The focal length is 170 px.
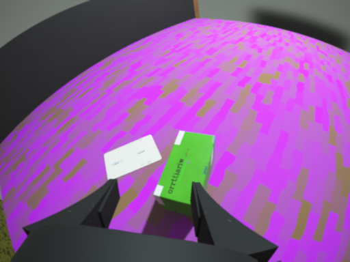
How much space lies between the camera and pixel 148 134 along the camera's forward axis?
274 mm

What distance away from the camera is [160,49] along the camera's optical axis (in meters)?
0.555

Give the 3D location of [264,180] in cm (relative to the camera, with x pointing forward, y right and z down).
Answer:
(18.7, 11.4, 6.4)

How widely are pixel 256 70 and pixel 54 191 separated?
506 millimetres

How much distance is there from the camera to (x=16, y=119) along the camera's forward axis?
1.297 feet

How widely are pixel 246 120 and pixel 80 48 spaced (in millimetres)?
610

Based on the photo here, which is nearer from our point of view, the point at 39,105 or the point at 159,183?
the point at 159,183

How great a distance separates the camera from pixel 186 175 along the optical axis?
161 mm

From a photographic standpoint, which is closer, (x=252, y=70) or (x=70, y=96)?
(x=252, y=70)

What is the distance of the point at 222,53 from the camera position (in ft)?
1.506

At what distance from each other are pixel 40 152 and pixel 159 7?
0.828 meters

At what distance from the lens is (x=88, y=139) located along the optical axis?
11.36 inches

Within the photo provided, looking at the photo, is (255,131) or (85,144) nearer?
(255,131)

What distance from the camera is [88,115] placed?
344 mm

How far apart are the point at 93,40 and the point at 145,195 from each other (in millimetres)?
616

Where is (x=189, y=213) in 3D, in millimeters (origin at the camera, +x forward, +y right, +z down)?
(165, 16, 89)

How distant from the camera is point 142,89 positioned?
376 mm

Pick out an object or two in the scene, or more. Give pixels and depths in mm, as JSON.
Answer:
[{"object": "card", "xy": [131, 157], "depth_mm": 246}, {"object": "box", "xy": [185, 171], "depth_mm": 164}]
